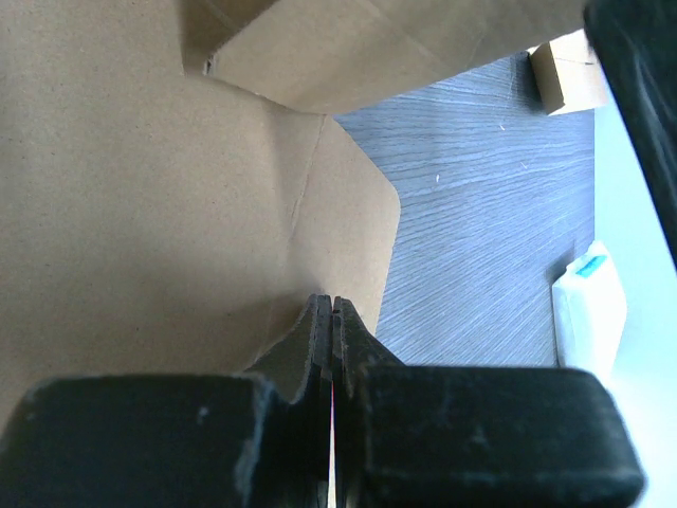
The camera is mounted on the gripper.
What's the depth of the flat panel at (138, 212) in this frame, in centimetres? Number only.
10.8
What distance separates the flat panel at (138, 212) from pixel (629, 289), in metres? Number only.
0.609
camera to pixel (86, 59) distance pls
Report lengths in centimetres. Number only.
9.8
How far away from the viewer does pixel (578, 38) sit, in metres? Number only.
0.388
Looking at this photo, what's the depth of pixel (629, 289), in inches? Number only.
21.1
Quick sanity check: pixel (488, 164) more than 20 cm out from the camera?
Yes.
